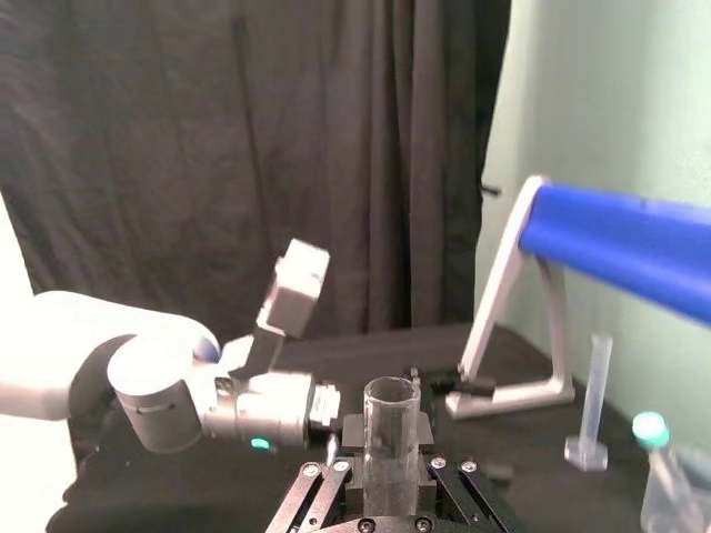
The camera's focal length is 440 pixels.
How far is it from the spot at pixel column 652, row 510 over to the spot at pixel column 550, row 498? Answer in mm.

Approximately 80 mm.

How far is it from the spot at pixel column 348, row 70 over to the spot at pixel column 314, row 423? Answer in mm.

Approximately 887 mm.

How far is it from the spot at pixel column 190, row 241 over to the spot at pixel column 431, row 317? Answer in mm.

Approximately 653 mm.

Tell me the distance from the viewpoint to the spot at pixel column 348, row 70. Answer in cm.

Approximately 99.6 cm.

